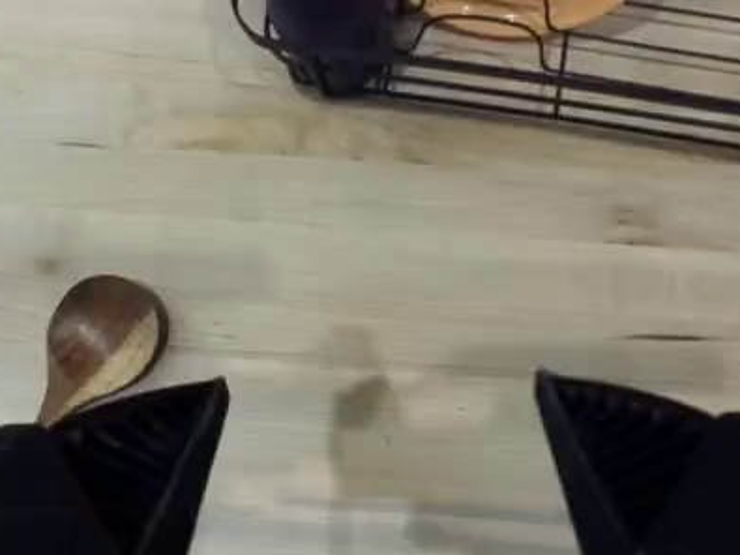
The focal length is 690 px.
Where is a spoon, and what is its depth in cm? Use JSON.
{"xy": [100, 345], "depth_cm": 44.0}
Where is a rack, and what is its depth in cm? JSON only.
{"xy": [664, 85], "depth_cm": 44.9}
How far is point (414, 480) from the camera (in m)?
0.43
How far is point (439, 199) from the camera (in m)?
0.45
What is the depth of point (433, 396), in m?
0.43
